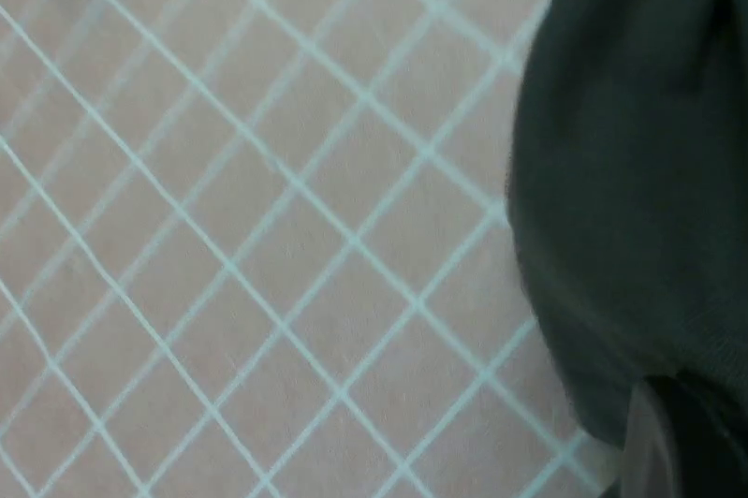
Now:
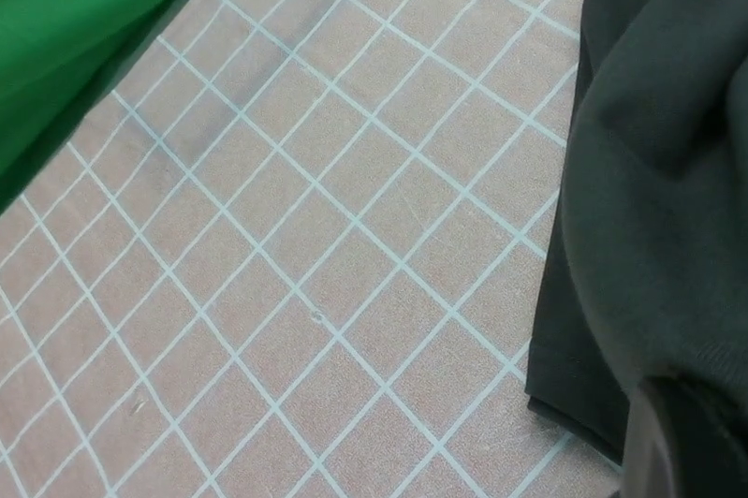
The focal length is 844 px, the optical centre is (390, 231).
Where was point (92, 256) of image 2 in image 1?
[1, 98]
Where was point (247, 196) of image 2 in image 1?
[176, 19]
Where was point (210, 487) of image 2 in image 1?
[162, 354]
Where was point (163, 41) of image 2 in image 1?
out of view
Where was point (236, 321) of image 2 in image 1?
[177, 168]
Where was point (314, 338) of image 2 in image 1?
[268, 185]
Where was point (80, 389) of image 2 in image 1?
[4, 252]
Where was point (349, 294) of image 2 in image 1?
[306, 132]
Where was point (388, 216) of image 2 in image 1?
[348, 38]
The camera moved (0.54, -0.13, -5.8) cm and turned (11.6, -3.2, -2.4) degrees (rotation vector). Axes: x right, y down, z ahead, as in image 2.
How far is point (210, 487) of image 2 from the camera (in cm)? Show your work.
Match in image 1: (162, 354)
Lens distortion: small
With the camera's turn undone = (162, 354) rotated by (-11.6, 3.2, 2.4) degrees = (193, 524)
Shift in y = 524 − 487 = 37 px
Pixels from centre = 524 − 231 = 293 px
Depth = (focal length × move down − pixels from centre × move ahead) / shift = (844 × (-0.13) − 293 × (-5.8)) / 37 = (-109.72 − (-1699.4)) / 37 = 1589.68 / 37 = 43.0 cm
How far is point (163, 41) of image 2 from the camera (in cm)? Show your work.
Match in image 1: out of view, so can't triangulate
Depth by eye ≈ 57.5 cm
